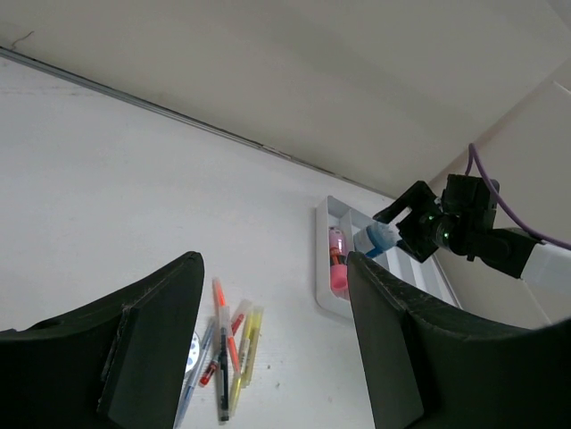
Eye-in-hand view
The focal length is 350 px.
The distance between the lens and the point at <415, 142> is 37 inches.
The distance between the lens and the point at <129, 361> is 3 inches.
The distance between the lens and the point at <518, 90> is 34 inches.
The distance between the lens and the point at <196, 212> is 23 inches.
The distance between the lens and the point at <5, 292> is 15 inches.
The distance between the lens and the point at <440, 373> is 2 inches.
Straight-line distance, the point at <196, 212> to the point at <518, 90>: 33 inches.
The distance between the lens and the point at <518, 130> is 35 inches.
